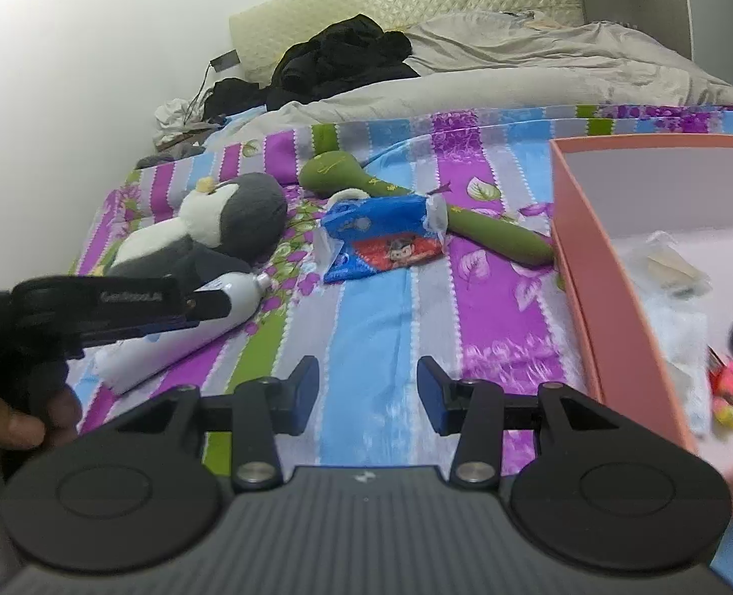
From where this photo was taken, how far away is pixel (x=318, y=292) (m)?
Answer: 0.406 m
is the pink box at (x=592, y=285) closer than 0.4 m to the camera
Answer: yep
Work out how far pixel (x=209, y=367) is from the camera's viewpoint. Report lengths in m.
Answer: 0.372 m
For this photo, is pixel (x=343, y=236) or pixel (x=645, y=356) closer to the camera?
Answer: pixel (x=645, y=356)
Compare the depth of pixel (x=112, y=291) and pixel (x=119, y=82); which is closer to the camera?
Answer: pixel (x=112, y=291)
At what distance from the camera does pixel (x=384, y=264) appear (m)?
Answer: 0.402 m
